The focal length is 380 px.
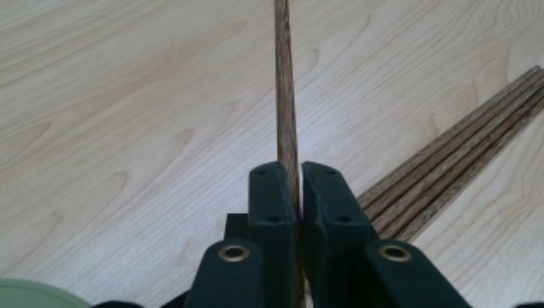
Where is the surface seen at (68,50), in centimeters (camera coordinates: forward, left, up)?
(26.9, 14.9, 7.5)

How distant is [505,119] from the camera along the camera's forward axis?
26.1 cm

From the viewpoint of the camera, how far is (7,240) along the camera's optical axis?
192 mm

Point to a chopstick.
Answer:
(284, 69)

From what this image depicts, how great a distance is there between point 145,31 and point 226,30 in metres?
0.062

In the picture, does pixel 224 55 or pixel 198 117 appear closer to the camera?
pixel 198 117

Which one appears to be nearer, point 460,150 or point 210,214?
point 210,214

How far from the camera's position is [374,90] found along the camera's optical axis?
272mm

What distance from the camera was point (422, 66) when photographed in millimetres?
289

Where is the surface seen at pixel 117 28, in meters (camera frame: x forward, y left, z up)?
(0.285, 0.118, 0.096)

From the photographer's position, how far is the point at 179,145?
0.765ft

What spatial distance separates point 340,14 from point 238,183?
17.8 centimetres

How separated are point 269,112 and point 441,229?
12.8 cm

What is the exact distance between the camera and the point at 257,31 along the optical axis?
0.969 ft

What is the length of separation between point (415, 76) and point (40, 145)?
26.1 cm

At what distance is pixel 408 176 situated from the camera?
0.761 ft

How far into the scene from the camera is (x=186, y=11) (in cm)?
30.2

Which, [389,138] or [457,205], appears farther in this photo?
[389,138]
